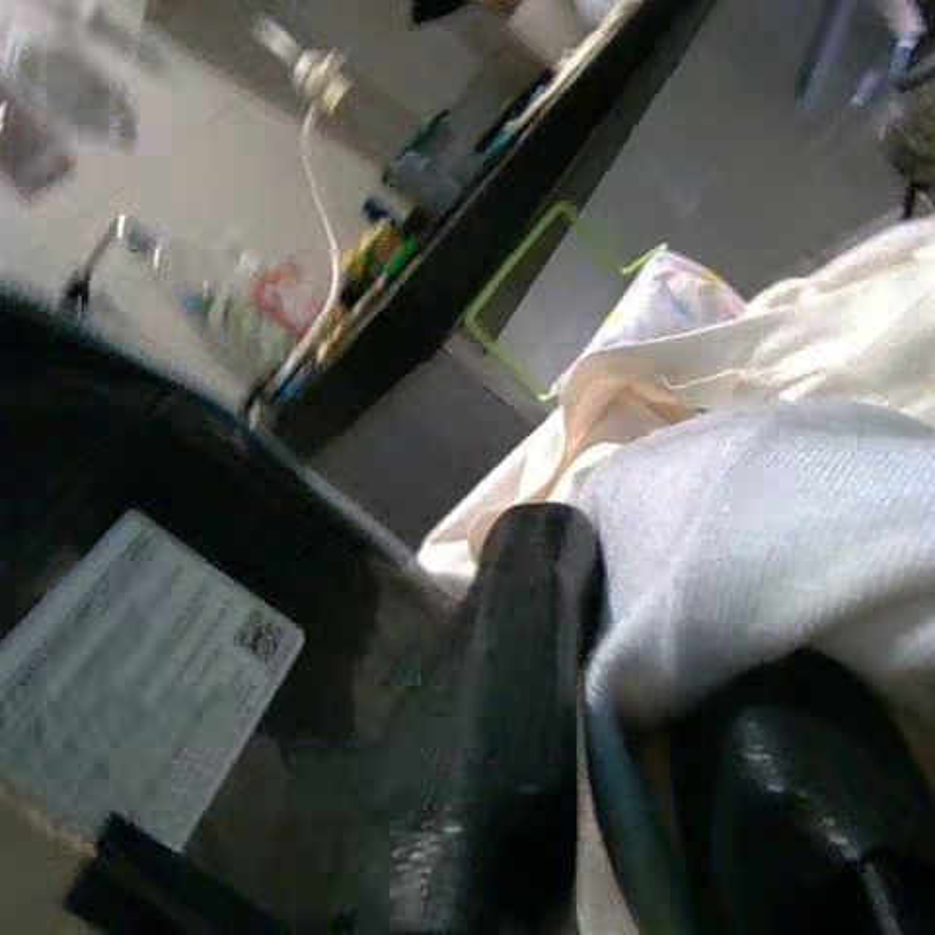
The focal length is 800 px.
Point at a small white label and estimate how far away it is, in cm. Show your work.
Location: (119, 702)
Endpoints: (43, 804), (213, 568)
Span in pixels = √((213 − 43)² + (804 − 568)²) = 291 px
Real span ≈ 6.1 cm
Distance = focal length × real span ÷ span in pixels = 800 × 6.1 ÷ 291 = 16.8 cm
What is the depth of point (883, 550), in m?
0.059
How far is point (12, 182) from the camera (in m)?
0.942
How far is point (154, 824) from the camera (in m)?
0.165
